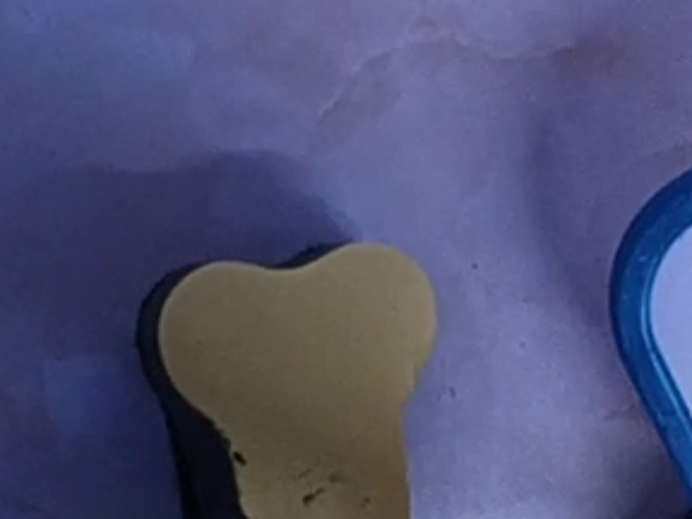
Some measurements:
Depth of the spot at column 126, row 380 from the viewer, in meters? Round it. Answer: 0.12
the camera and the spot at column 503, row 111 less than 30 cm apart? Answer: Yep.
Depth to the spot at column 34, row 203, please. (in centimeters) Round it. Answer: 11
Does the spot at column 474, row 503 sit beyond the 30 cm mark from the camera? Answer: Nope.
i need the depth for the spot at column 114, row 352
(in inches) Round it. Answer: 5
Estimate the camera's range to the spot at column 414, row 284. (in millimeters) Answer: 112
